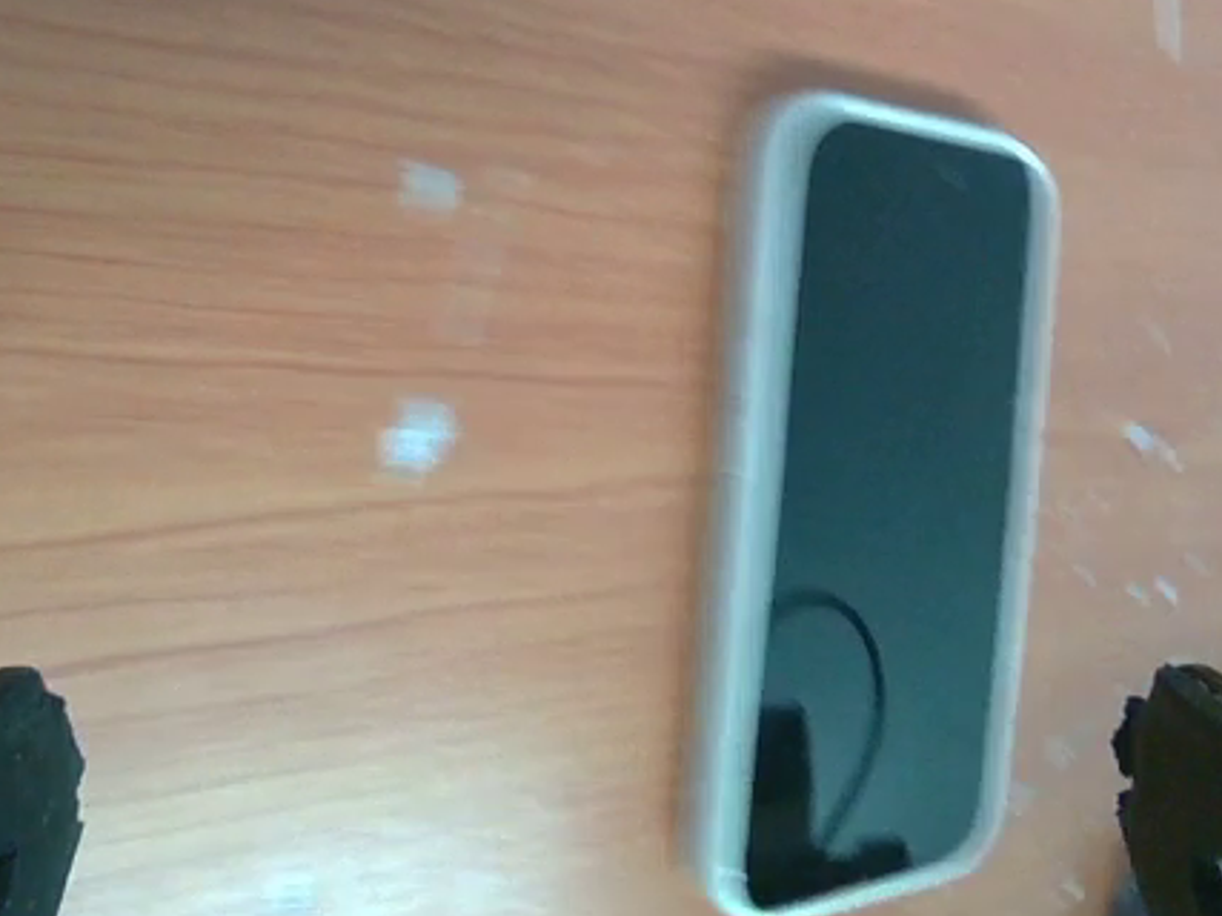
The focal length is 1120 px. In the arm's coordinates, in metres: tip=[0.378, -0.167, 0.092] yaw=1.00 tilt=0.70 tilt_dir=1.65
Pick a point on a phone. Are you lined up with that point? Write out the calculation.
Phone: pixel (894, 239)
Spot straight below the gripper: (288, 553)
Offset right in the picture ≈ 0.111 m
Offset up in the picture ≈ 0.047 m
Picture right, in the arm's axes = (cos(yaw), sin(yaw)) = (cos(1.00), sin(1.00)) = (0.540, 0.841)
Picture up, in the arm's axes = (-sin(yaw), cos(yaw)) = (-0.841, 0.540)
Move = offset right × picture right + offset up × picture up = 0.111 × (0.540, 0.841) + 0.047 × (-0.841, 0.540) = (0.020, 0.119) m
New position = tip + move = (0.378, -0.167) + (0.020, 0.119) = (0.398, -0.048) m
Distance to move = √(0.020² + 0.119²) = 0.121 m
Lined up (within 0.02 m)? 0.121 ≥ 0.02, so no
